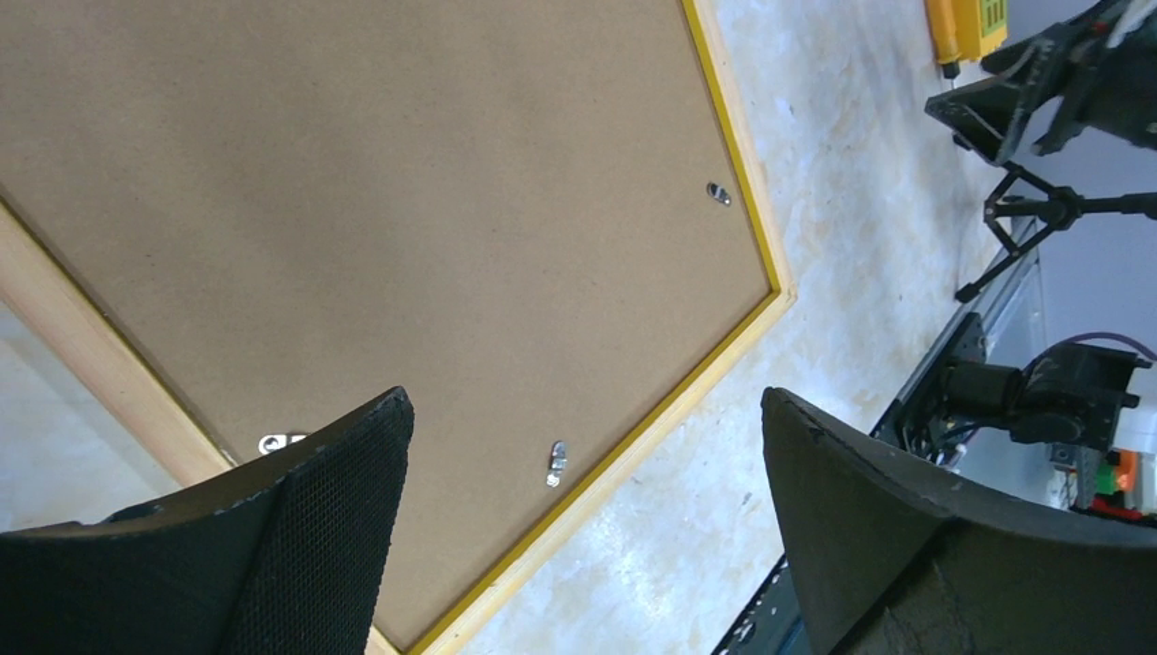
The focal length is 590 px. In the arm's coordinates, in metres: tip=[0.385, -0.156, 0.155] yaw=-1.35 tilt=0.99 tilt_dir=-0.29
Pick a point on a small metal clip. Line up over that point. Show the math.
Small metal clip: pixel (560, 446)
Going straight down, the gripper lands at: (407, 358)
Offset right in the image ≈ 0.082 m
Offset up in the image ≈ -0.051 m
Image right, in the arm's axes = (cos(yaw), sin(yaw)) = (cos(-1.35), sin(-1.35)) = (0.219, -0.976)
Image up, in the arm's axes = (-sin(yaw), cos(yaw)) = (0.976, 0.219)
Move = offset right × image right + offset up × image up = 0.082 × (0.219, -0.976) + (-0.051) × (0.976, 0.219) = (-0.032, -0.091) m
Target = tip + move = (0.385, -0.156) + (-0.032, -0.091) = (0.353, -0.247) m
Length of the move = √((-0.032)² + (-0.091)²) = 0.096 m
Already lined up (within 0.02 m)? 0.096 ≥ 0.02, so no
